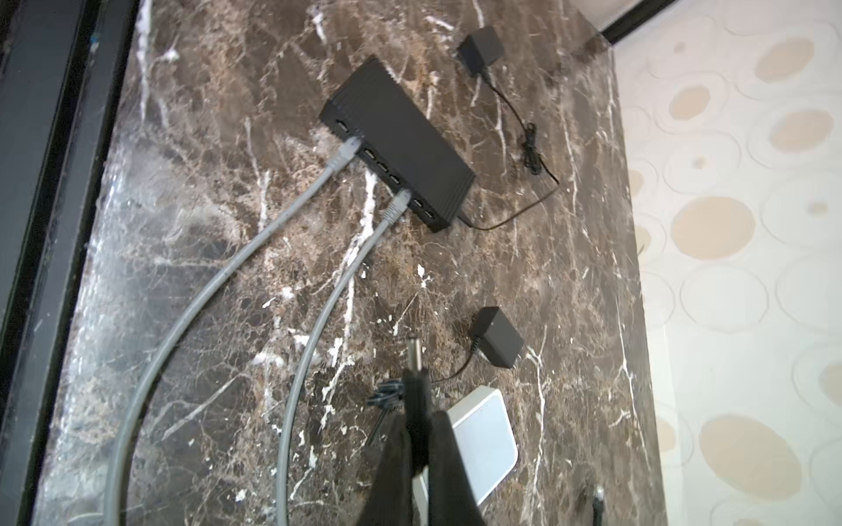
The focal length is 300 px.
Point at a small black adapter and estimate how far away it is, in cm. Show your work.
Pixel: (498, 337)
Endpoints: (478, 313), (515, 361)
Span in pixels = √((515 - 478)² + (361 - 313)²) = 61 px
Physical span ≈ 5.9 cm
Depth = focal length · physical span / span in pixels = 300 · 5.9 / 61 = 29.0 cm
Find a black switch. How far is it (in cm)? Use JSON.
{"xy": [402, 136], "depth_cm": 25.5}
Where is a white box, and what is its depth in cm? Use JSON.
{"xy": [483, 443], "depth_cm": 26.3}
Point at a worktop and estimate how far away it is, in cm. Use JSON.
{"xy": [523, 255], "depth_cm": 36.5}
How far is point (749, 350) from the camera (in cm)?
45.6
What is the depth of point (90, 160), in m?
0.165
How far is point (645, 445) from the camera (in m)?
0.471
